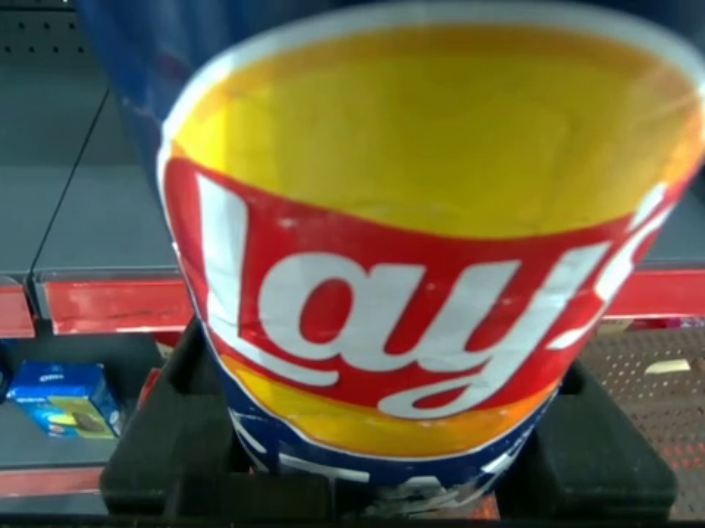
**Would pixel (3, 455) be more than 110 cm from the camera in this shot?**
nope

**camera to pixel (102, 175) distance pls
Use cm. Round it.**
39 cm from the camera.

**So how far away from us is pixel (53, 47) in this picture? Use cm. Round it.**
Estimated at 50 cm.

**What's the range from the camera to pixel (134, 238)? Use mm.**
Roughly 345 mm.

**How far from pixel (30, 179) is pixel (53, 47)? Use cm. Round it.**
It comes to 20 cm.

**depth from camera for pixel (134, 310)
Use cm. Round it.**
Somewhere near 34 cm.

